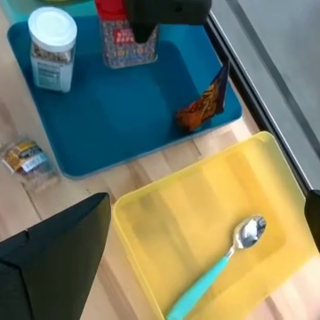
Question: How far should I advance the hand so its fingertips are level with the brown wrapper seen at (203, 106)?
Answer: Estimated 0.268 m.

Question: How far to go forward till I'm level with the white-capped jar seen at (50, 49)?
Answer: Approximately 0.213 m.

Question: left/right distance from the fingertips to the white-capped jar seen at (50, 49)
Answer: Something like 0.149 m left.

